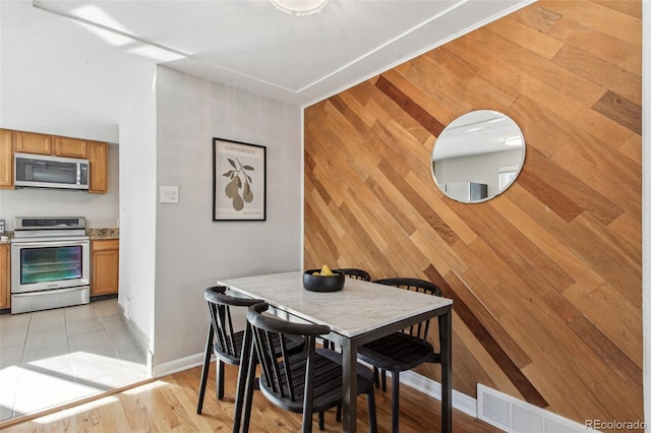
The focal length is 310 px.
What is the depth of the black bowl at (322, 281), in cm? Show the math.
Edge pixels: (302, 279), (344, 282)
True span ≈ 25.3 cm
Span in the image = √((344 − 302)² + (282 − 279)²) = 42 px
Distance = focal length × true span ÷ span in the image = 310 × 25.3 ÷ 42 = 186.7 cm
